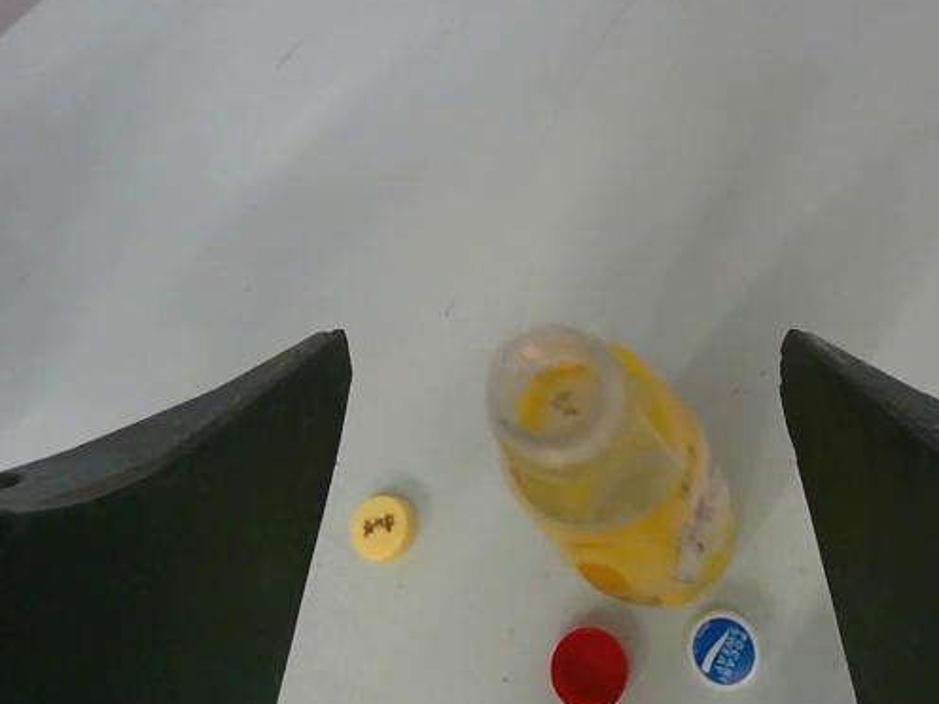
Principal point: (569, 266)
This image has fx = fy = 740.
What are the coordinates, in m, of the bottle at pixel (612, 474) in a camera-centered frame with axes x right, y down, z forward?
(0.010, 0.049, 0.174)
